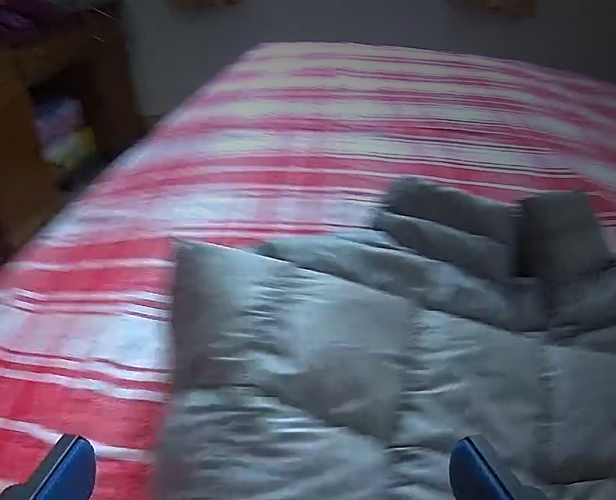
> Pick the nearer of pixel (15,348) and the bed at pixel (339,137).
pixel (15,348)
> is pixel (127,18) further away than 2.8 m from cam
no
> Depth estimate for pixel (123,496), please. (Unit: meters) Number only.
0.195
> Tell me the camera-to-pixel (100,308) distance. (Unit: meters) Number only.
0.316
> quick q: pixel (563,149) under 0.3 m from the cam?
no
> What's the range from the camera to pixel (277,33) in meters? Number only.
1.899
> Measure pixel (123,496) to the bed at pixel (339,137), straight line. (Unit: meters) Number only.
0.479
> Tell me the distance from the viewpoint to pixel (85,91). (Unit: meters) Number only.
1.730
